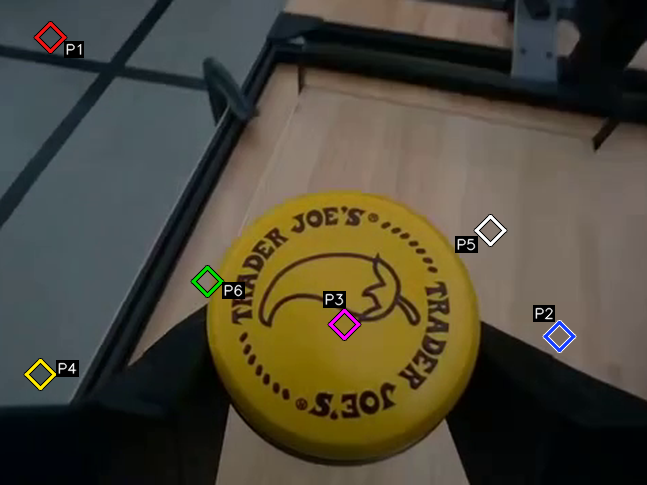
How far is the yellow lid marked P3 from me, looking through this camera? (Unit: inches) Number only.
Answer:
2.9
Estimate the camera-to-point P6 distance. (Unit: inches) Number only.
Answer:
15.5
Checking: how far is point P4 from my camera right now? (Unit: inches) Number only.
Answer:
43.3
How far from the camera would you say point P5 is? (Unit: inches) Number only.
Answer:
10.1
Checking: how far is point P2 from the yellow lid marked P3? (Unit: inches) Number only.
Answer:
7.5
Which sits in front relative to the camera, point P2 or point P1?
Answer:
point P2
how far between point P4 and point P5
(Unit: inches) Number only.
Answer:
48.8
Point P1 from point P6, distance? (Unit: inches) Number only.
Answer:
81.0
